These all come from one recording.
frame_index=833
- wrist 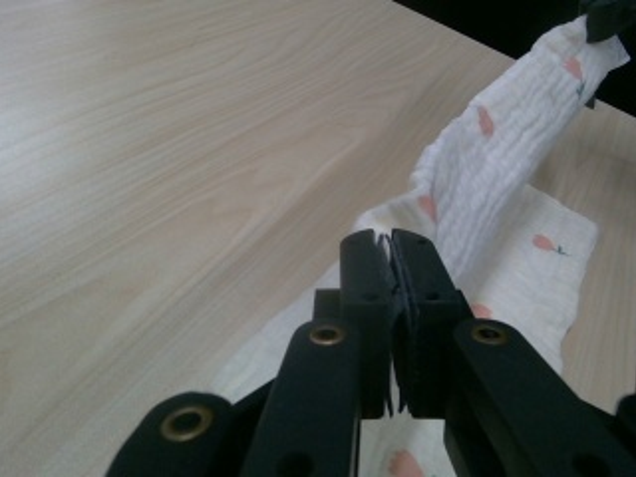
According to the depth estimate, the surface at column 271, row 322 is 21 cm from the camera.
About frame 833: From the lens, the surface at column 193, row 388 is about 19 cm away.
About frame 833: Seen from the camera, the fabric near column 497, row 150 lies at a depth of 19 cm.
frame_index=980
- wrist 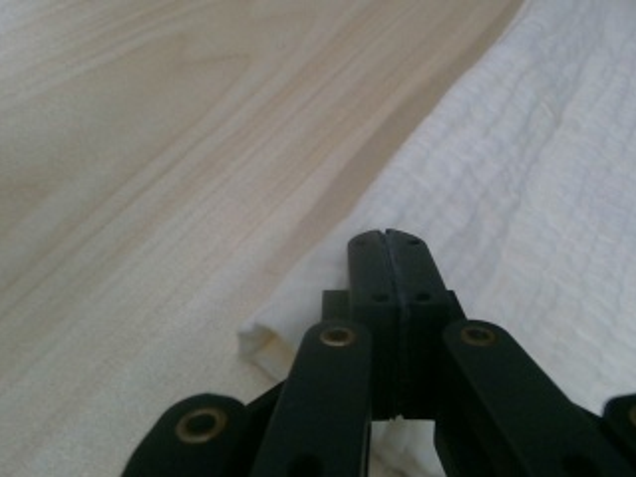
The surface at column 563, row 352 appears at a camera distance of 12 cm.
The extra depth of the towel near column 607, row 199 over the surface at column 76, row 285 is 5 cm.
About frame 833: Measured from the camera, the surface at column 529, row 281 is 27 cm away.
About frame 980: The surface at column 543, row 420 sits 5 cm from the camera.
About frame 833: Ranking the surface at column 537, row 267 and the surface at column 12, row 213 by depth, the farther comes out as the surface at column 537, row 267.
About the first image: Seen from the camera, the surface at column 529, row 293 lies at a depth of 26 cm.
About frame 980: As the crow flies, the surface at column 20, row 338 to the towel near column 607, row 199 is 20 cm.
